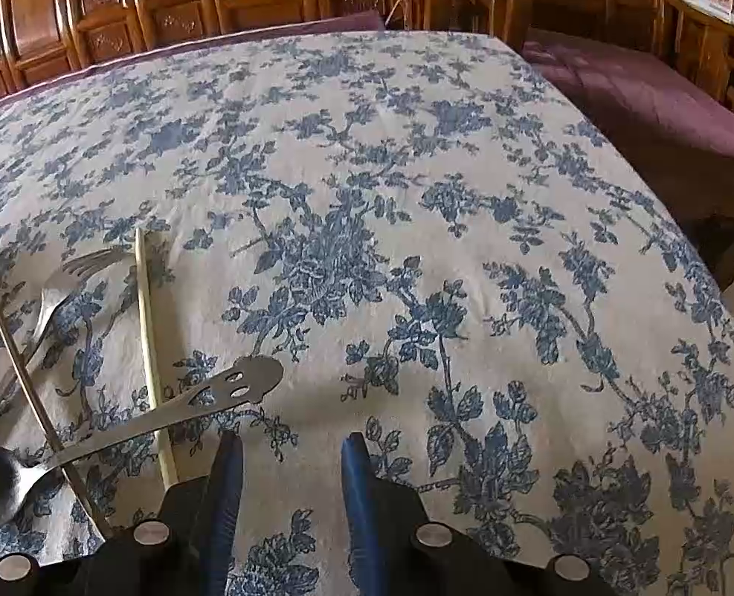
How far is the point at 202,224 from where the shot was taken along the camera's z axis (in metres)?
0.25

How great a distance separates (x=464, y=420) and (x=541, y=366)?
0.04m

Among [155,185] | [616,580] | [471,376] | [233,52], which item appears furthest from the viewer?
[233,52]

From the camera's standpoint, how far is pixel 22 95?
3.095 ft

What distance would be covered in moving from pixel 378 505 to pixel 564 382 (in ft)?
0.39

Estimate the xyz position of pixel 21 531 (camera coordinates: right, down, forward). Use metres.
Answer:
(-0.132, 0.091, 0.123)

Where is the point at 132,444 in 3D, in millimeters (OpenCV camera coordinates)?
(-90, 57, 155)

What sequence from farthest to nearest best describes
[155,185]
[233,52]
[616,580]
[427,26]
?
[427,26], [233,52], [155,185], [616,580]

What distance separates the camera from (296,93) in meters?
0.38

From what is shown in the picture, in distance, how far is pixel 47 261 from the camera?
23.5cm

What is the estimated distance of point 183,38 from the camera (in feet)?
3.40

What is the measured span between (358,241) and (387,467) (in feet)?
0.40

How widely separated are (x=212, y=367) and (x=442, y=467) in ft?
0.33

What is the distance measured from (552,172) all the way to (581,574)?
27.5cm

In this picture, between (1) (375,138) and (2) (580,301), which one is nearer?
(2) (580,301)

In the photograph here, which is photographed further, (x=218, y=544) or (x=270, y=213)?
(x=270, y=213)

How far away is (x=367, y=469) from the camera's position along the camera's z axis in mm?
104

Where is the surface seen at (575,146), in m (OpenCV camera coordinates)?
(0.166, -0.118, 0.318)

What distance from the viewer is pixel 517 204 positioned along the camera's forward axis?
0.26 meters

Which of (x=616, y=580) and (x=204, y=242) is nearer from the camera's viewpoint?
(x=616, y=580)

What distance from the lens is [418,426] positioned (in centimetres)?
16.3

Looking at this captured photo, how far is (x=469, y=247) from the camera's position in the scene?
232 mm

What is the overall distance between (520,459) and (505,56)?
486mm
